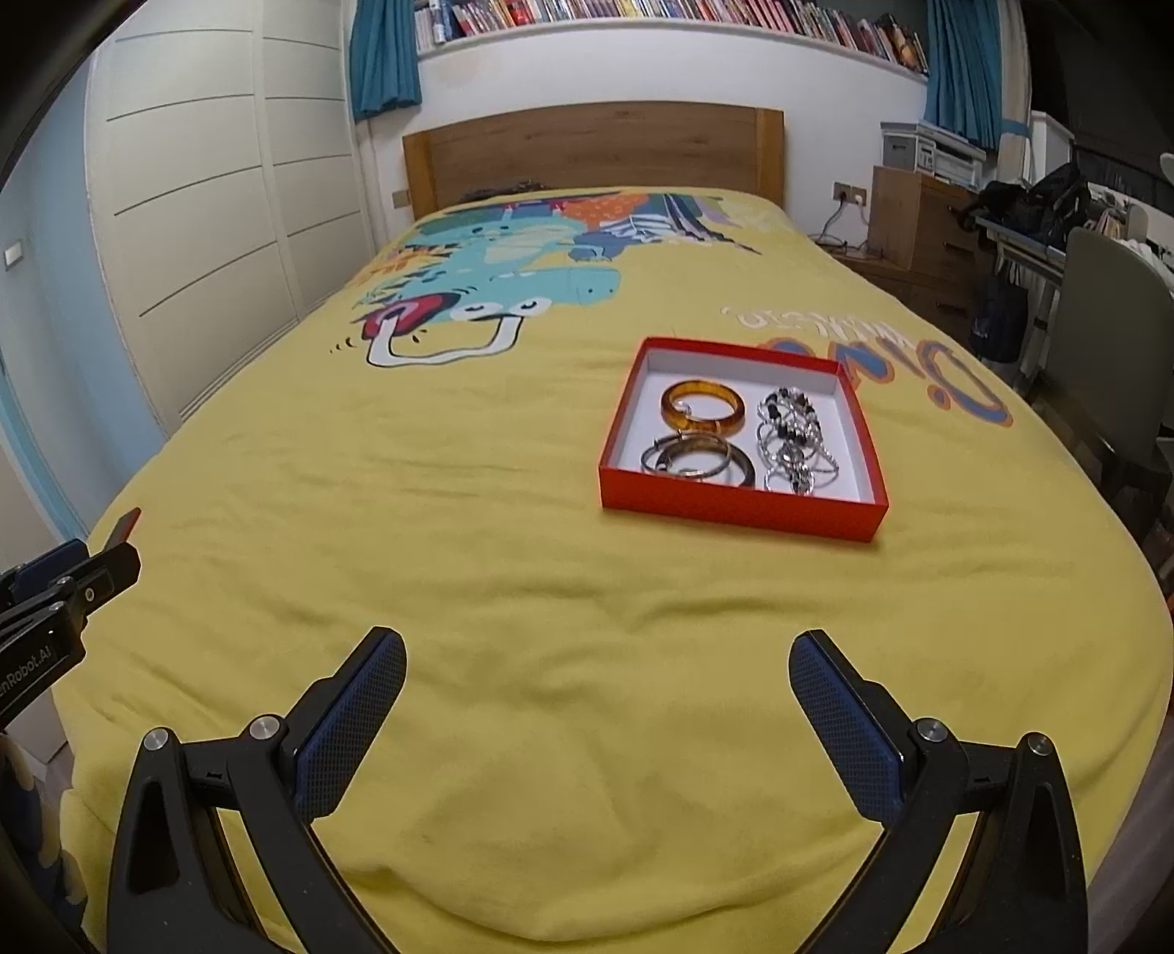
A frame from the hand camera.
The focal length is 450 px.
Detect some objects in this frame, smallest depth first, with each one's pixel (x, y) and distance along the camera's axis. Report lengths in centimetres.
red box: [855, 503]; 26.4 cm
amber bangle: [682, 445]; 35.9 cm
amber bangle: [681, 420]; 37.9 cm
wooden drawer cabinet: [913, 225]; 117.2 cm

